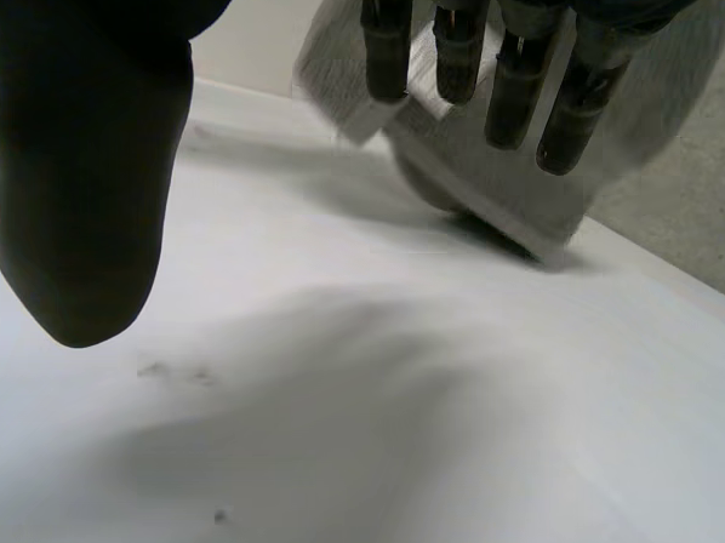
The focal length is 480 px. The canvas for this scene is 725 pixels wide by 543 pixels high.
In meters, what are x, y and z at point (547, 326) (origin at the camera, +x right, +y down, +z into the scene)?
(0.113, 0.034, 0.290)

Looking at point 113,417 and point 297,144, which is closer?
point 113,417

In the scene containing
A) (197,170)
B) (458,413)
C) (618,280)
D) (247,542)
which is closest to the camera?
(247,542)

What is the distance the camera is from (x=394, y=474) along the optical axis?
0.155m

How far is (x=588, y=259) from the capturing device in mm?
478

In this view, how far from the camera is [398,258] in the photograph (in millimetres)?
306

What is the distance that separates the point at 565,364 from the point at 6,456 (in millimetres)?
241

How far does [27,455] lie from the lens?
0.404 feet

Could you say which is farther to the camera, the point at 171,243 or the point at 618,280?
the point at 618,280

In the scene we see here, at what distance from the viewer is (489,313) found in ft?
0.912

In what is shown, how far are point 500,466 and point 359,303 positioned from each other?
100 mm

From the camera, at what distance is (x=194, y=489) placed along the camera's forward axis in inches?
5.09

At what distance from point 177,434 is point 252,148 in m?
0.316

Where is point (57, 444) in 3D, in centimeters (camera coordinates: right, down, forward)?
(-8.2, 4.6, 12.8)

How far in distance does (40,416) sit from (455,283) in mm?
225

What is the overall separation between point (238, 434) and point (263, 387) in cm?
2.3

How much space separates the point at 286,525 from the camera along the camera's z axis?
129mm

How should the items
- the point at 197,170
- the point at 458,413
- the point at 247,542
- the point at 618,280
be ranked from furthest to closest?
the point at 618,280
the point at 197,170
the point at 458,413
the point at 247,542

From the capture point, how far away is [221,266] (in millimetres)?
230

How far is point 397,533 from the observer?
13.8 centimetres

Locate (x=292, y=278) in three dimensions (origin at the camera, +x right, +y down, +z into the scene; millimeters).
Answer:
(-35, 3, 241)

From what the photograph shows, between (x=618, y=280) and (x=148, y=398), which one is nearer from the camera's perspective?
(x=148, y=398)

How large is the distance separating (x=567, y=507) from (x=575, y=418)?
0.054 metres
